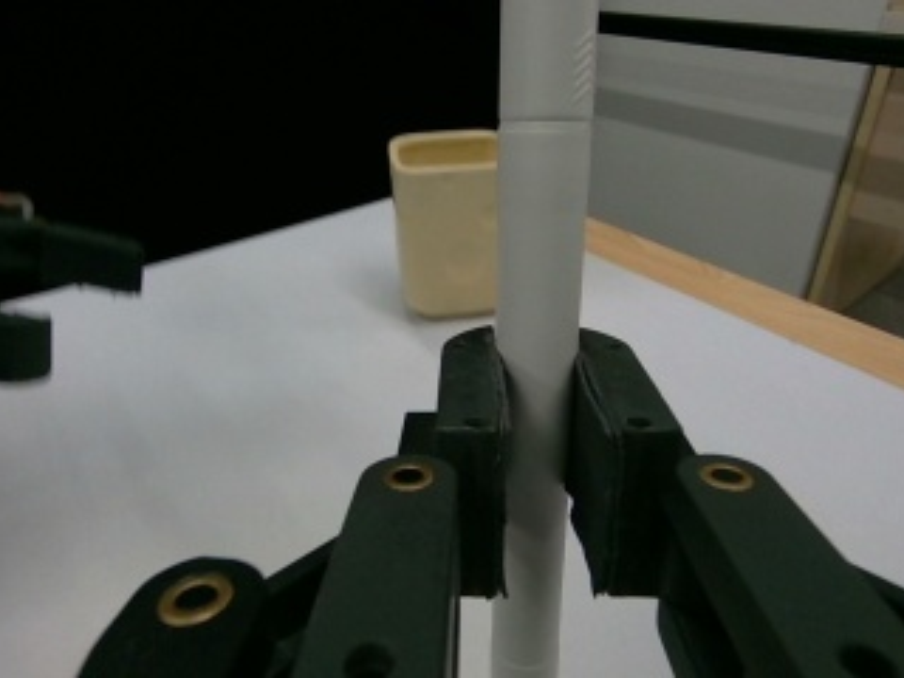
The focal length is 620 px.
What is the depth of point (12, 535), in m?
0.28
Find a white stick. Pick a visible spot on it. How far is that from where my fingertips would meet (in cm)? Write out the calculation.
Where the fingertips would meet: pixel (527, 374), depth ~ 11.2 cm
White stick: pixel (543, 320), depth ~ 7.9 cm
Forward = object depth - fingertip depth = 7.9 - 11.2 = -3.3 cm
Right of the fingertips ~ -0.1 cm
Down from the fingertips ~ -0.9 cm
Straight-line distance = sqrt(forward**2 + right**2 + down**2) = sqrt((-3.3)**2 + (-0.1)**2 + (-0.9)**2) = 3.4 cm
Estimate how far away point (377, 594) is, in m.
0.05
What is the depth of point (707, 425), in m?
0.34
